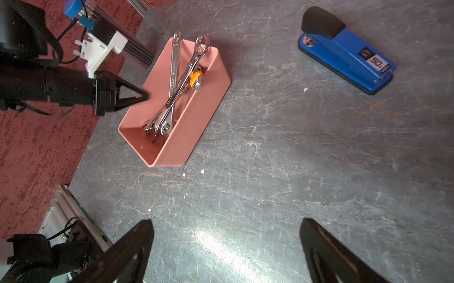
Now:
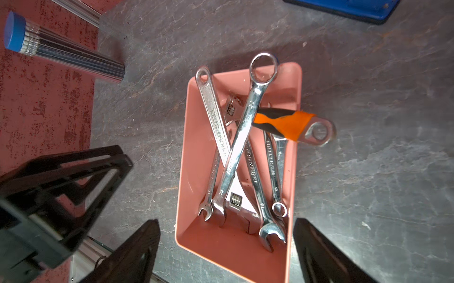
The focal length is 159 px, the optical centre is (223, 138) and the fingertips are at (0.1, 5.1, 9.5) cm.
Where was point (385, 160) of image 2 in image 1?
[343, 211]
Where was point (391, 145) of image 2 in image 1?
[352, 200]
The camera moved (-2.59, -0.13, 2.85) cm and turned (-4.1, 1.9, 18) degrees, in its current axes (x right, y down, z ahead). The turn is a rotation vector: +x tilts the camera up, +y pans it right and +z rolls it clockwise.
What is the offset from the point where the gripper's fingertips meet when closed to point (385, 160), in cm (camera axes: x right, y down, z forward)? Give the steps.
Match in image 1: (343, 211)
Lens distortion: small
Corrected for the turn = (343, 211) rotated by (4.1, -1.9, -18) degrees = (347, 159)
Disparity in x = 347 - 385 = -38 px
Pixels from centre = 347 - 223 = 124 px
Depth = (focal length * move right - pixels from centre * move ahead) / disparity = (159 * (-2.59) - 124 * 2.85) / (-38) = (-411.81 - 353.4) / (-38) = -765.21 / (-38) = 20.1 cm
Right of the camera: about 20.5 cm
Down from the camera: about 2.5 cm
Offset = (right, down, depth) - fingertips = (20.5, 2.5, 20.1) - (0.1, 5.1, 9.5) = (20.4, -2.6, 10.6) cm
Between the fingers? no
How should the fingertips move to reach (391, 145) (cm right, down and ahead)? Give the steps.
Match in image 1: (352, 200)
Lens distortion: small
Corrected for the turn = (352, 200) rotated by (4.1, -1.9, -18) degrees = (352, 146)
Disparity in x = 352 - 391 = -39 px
Pixels from centre = 352 - 223 = 129 px
Depth = (focal length * move right - pixels from centre * move ahead) / disparity = (159 * (-2.59) - 129 * 2.85) / (-39) = (-411.81 - 367.65) / (-39) = -779.46 / (-39) = 20.0 cm
Right of the camera = (x - centre x) * depth / focal length = (391 - 223) * 20.0 / 159 = 21.1 cm
Down from the camera = (y - centre y) * depth / focal length = (145 - 138) * 20.0 / 159 = 0.9 cm
Offset = (right, down, depth) - fingertips = (21.1, 0.9, 20.0) - (0.1, 5.1, 9.5) = (21.0, -4.2, 10.5) cm
Between the fingers? no
